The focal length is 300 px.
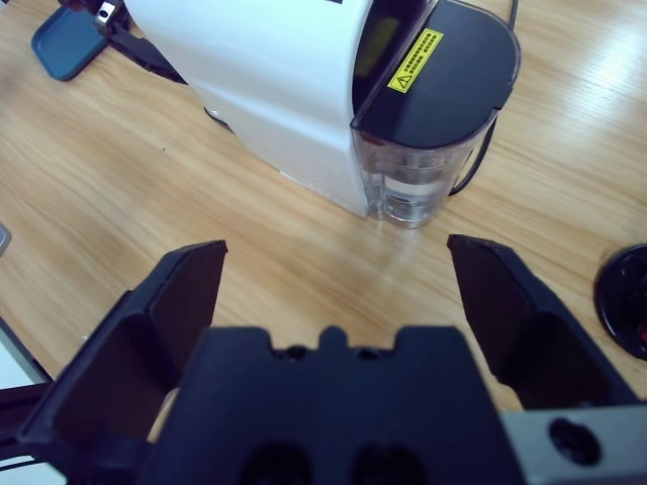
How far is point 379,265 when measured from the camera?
1.086 ft

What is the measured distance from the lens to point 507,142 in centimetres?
33.1

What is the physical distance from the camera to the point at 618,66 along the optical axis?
32.3 cm

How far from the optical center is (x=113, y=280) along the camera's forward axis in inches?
15.37

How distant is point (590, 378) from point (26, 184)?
2.222 feet

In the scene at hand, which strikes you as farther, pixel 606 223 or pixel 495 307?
pixel 606 223

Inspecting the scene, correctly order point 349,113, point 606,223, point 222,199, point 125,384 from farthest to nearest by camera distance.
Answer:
point 222,199 → point 606,223 → point 349,113 → point 125,384

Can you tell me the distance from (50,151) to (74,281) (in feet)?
0.752

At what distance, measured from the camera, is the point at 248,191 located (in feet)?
1.249

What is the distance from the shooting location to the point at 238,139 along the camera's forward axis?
399 mm

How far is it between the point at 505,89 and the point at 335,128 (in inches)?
3.91

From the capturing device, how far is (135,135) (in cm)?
43.3

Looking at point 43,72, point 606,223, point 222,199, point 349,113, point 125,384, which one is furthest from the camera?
point 43,72

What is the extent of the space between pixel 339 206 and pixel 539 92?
259mm

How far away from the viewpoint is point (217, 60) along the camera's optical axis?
0.667 ft

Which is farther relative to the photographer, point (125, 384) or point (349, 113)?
point (349, 113)

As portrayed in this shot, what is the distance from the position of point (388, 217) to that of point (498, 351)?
24.5 cm

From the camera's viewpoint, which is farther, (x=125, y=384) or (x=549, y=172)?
(x=549, y=172)

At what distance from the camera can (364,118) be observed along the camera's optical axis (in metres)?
0.179

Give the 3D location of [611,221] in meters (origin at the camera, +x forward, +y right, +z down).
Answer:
(0.296, 0.280, -0.035)

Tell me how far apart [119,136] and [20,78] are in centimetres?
30.5

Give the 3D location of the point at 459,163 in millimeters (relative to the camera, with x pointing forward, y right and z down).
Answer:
(202, 86, -63)

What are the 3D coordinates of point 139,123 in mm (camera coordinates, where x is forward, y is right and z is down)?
(436, -282, -195)
